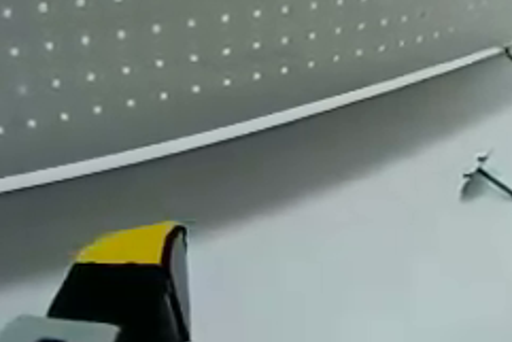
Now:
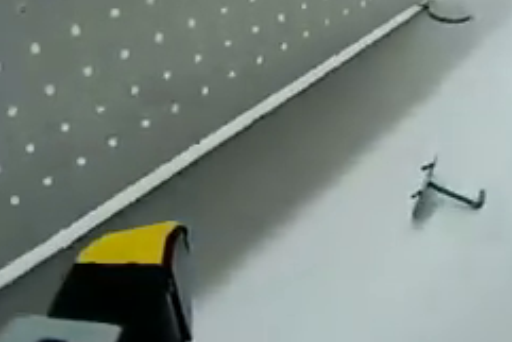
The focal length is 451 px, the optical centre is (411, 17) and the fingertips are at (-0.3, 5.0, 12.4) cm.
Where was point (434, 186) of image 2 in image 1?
[484, 173]
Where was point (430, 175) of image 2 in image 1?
[482, 164]
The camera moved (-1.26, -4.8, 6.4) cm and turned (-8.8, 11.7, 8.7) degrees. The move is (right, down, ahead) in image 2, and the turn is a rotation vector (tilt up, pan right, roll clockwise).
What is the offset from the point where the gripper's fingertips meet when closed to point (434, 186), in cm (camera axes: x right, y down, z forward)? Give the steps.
Match in image 1: (484, 173)
Lens distortion: small
Corrected for the turn = (484, 173) rotated by (8.8, -11.7, -8.7) degrees = (407, 92)
Disparity in y = 92 - 186 = -94 px
Pixels from centre = 92 - 17 = 75 px
Depth = (focal length * move down - pixels from centre * move ahead) / disparity = (451 * (-4.8) - 75 * 6.4) / (-94) = (-2164.8 - 480) / (-94) = -2644.8 / (-94) = 28.1 cm
Right of the camera ≈ 1.6 cm
Down from the camera ≈ 11.1 cm
Offset = (right, down, depth) - fingertips = (1.6, 11.1, 28.1) - (-0.3, 5.0, 12.4) = (1.9, 6.1, 15.7) cm
Would closing now pinch that exact spot? no
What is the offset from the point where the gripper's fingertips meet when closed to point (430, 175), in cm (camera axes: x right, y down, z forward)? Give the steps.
Match in image 1: (482, 164)
Lens distortion: small
Corrected for the turn = (482, 164) rotated by (8.8, -11.7, -8.7) degrees = (404, 84)
Disparity in y = 84 - 175 = -91 px
Pixels from centre = 84 - 17 = 67 px
Depth = (focal length * move down - pixels from centre * move ahead) / disparity = (451 * (-4.8) - 67 * 6.4) / (-91) = (-2164.8 - 428.8) / (-91) = -2593.6 / (-91) = 28.5 cm
Right of the camera ≈ 1.3 cm
Down from the camera ≈ 10.4 cm
Offset = (right, down, depth) - fingertips = (1.3, 10.4, 28.5) - (-0.3, 5.0, 12.4) = (1.6, 5.4, 16.1) cm
Would closing now pinch that exact spot? no
